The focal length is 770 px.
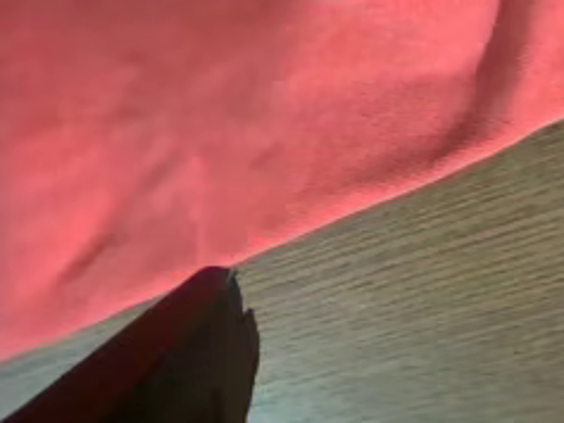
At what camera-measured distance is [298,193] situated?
202 mm

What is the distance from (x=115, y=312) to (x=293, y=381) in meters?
0.056

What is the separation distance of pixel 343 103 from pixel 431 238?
41 mm

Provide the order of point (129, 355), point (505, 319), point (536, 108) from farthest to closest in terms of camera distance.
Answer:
point (505, 319)
point (536, 108)
point (129, 355)

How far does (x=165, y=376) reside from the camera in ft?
0.265

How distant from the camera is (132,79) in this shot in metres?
0.204

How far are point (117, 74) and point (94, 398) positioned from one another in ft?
0.465

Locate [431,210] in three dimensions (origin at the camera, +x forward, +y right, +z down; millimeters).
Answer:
(191, 38, 0)

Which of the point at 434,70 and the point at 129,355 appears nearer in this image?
the point at 129,355

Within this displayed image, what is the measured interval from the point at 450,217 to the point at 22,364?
0.495 feet

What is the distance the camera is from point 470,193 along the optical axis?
0.185 metres

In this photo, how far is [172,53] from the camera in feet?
0.644

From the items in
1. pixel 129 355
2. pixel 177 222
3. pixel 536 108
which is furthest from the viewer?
pixel 177 222

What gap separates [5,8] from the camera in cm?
20.7

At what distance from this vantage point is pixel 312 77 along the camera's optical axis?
0.609 ft

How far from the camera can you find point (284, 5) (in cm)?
18.0

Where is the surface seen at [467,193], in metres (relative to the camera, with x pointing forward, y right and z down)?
(0.185, 0.046, -0.004)

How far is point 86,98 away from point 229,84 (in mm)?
41

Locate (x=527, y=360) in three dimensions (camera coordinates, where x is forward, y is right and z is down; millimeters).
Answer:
(202, 65, 40)

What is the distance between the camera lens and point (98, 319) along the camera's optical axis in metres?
0.247

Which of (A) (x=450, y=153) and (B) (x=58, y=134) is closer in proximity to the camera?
(A) (x=450, y=153)

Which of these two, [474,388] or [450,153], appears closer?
[450,153]

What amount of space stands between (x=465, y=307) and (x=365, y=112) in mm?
59
